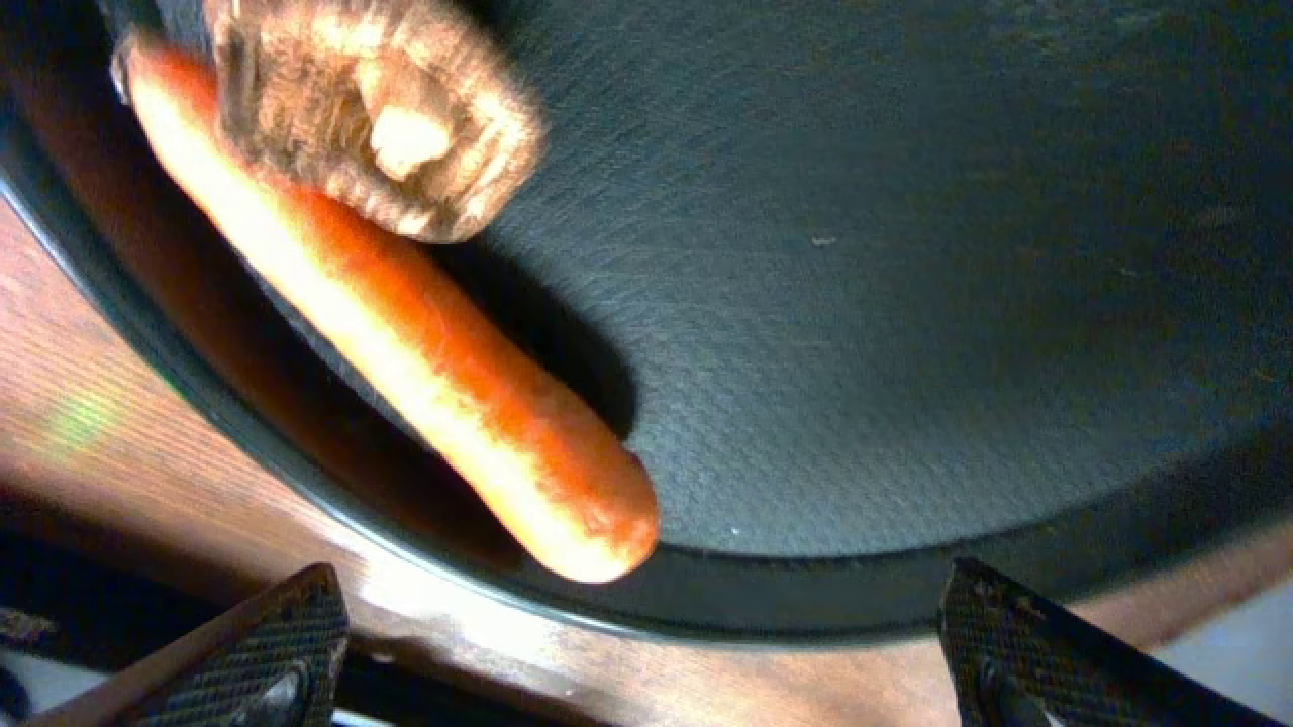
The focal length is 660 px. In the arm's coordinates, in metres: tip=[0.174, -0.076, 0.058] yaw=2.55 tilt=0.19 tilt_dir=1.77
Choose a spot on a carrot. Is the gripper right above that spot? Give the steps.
Carrot: pixel (550, 467)
Going straight down, the gripper lands at: (604, 342)
Gap right in the picture ~ -0.013 m
Gap up in the picture ~ -0.011 m
Picture right, in the arm's axes = (cos(yaw), sin(yaw)) = (cos(2.55), sin(2.55)) = (-0.830, 0.558)
Picture up, in the arm's axes = (-sin(yaw), cos(yaw)) = (-0.558, -0.830)
Move = gap right * picture right + gap up * picture up = -0.013 * (-0.830, 0.558) + (-0.011) * (-0.558, -0.830) = (0.017, 0.002) m
New position = tip + move = (0.174, -0.076) + (0.017, 0.002) = (0.191, -0.074) m
Length of the move = sqrt(0.017**2 + 0.002**2) = 0.017 m
Lined up (within 0.02 m)? 0.017 < 0.02, so yes
